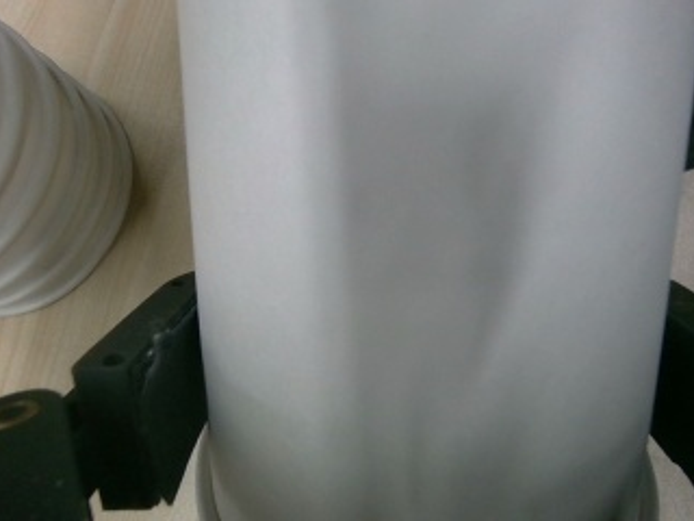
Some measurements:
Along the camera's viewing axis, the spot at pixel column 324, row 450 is 5.6 cm out.
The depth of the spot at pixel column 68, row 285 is 15.9 cm.
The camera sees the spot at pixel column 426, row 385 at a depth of 5.2 cm.
